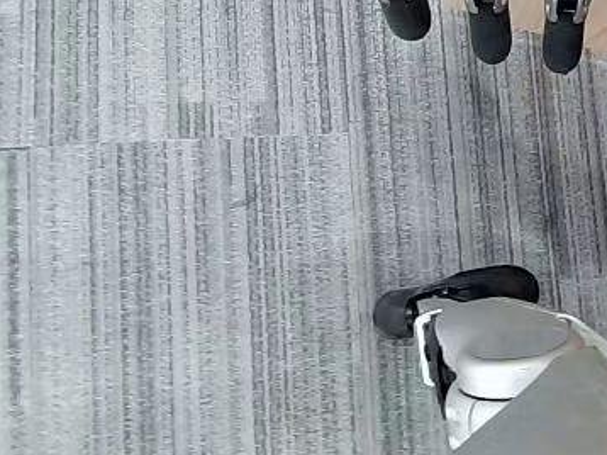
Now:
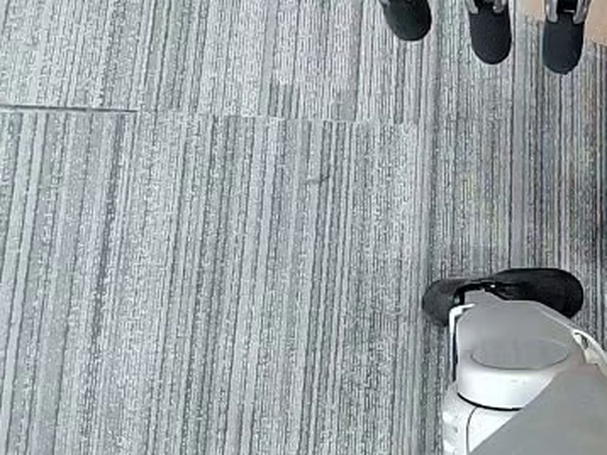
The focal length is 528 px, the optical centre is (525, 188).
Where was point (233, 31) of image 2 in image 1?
[129, 48]
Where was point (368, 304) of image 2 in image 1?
[316, 326]
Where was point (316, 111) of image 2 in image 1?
[233, 127]
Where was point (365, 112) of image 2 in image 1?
[289, 124]
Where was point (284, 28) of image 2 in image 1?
[186, 40]
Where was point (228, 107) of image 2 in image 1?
[133, 133]
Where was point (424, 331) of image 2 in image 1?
[379, 347]
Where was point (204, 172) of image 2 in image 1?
[114, 206]
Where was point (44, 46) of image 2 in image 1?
out of view
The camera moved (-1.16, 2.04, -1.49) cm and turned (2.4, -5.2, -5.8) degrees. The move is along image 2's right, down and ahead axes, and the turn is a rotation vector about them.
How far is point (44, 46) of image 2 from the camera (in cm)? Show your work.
In image 1: out of view, so can't triangulate
Depth ≈ 60.3 cm
